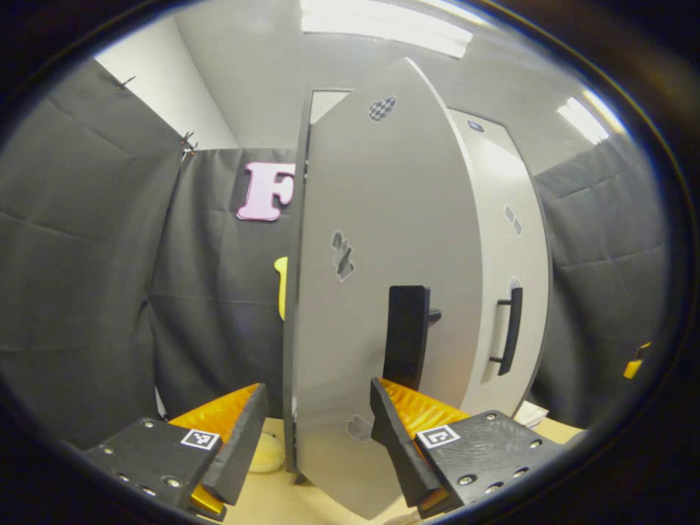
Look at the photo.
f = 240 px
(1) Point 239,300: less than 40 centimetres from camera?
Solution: No.
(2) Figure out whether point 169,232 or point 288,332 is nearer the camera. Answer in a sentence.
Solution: The closer one is point 288,332.
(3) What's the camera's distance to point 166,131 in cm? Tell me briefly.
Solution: 71 centimetres from the camera.
